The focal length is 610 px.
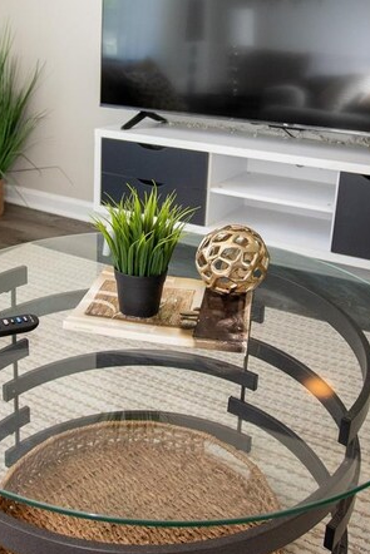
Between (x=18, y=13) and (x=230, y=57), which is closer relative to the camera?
(x=230, y=57)

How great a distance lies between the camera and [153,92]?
8.48 feet

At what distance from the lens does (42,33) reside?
3026mm

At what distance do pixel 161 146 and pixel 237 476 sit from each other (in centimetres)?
154

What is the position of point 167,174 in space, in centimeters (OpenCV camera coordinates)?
(-7, -43, 248)

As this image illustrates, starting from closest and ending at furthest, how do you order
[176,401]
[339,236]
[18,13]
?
[176,401], [339,236], [18,13]

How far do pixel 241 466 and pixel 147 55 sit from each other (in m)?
1.88

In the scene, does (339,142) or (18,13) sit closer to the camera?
(339,142)

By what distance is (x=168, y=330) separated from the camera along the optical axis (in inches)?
46.2

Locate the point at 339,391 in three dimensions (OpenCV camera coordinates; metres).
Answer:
(0.28, 0.20, 1.15)

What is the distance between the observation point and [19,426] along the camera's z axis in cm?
109

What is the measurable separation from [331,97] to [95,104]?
1275 mm

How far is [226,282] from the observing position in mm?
1231

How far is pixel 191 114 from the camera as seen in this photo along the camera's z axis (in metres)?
2.54

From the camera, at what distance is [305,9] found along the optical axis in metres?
2.18

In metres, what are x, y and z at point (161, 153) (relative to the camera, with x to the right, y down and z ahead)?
(-0.10, -0.52, 2.47)

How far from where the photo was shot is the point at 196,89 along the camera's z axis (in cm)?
249

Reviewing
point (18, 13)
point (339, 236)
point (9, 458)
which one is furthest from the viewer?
point (18, 13)

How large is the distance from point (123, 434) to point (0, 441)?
36 cm

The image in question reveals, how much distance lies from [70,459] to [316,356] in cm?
53

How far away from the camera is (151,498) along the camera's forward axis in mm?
1185

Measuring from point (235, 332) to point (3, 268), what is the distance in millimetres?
611
